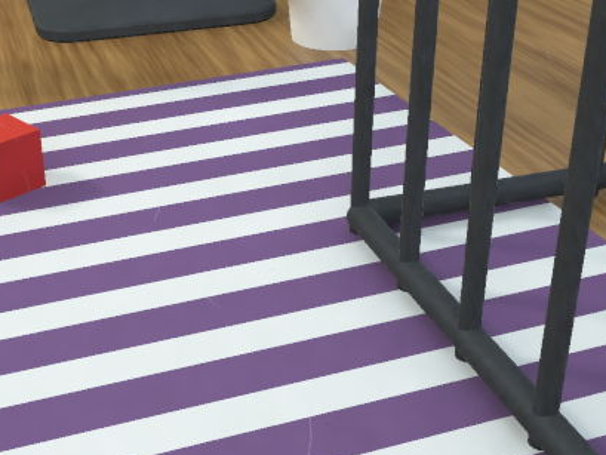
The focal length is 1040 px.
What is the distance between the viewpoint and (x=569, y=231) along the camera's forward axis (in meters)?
0.298

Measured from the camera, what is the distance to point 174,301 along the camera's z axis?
0.404 metres

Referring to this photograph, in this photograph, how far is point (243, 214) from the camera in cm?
46.9

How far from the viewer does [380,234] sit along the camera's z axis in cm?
42.7

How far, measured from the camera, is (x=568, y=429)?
0.322 m

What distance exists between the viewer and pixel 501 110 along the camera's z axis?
12.98 inches

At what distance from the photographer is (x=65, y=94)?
603 mm
